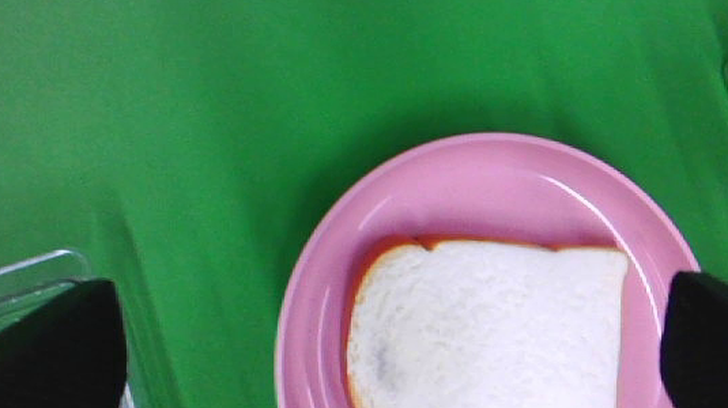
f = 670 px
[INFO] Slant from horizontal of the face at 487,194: 8°
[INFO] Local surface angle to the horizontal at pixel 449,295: 4°
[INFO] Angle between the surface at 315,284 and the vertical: 46°
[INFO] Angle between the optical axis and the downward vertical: 5°
